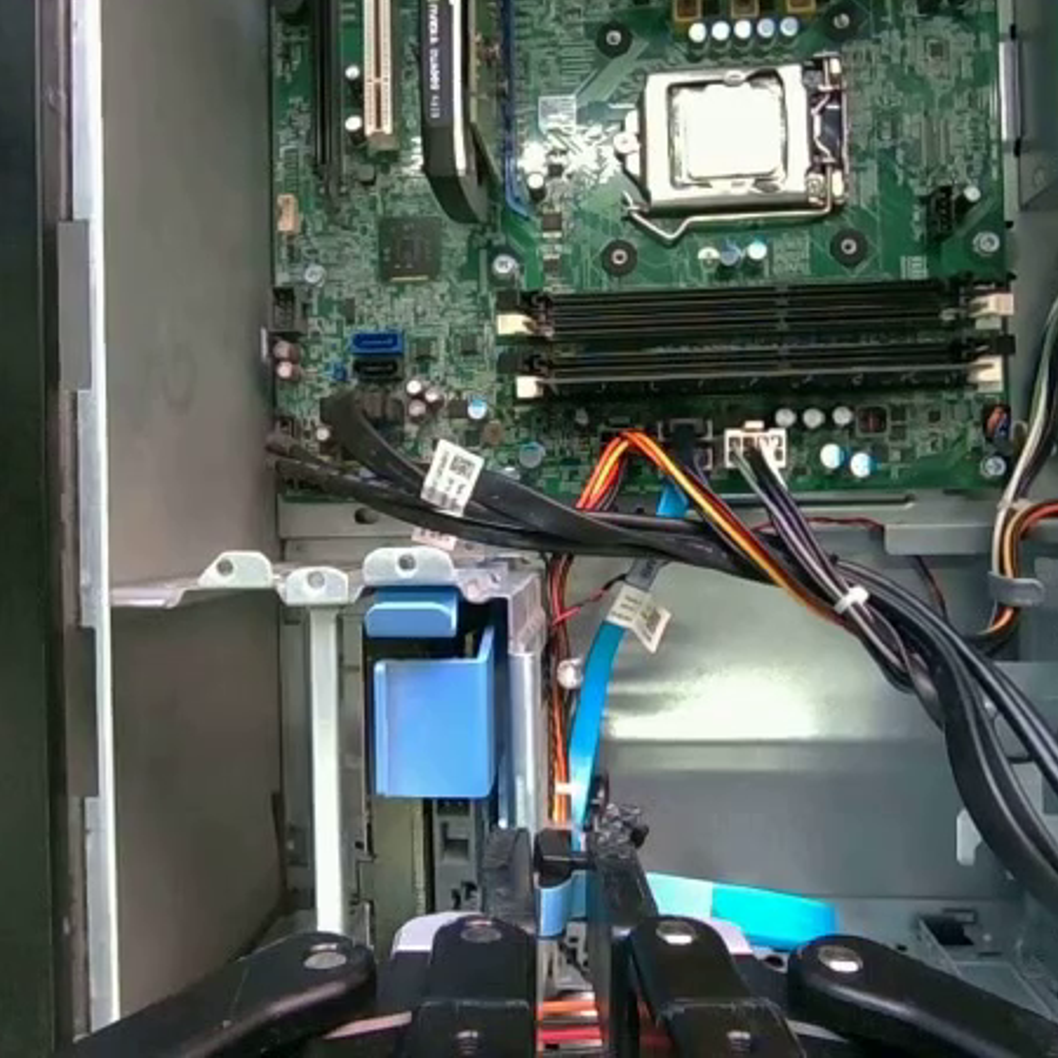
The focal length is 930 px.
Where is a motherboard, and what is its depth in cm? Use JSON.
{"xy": [664, 182], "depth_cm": 30.7}
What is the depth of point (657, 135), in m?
0.308
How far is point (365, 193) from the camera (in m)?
0.322
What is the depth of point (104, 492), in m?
0.174
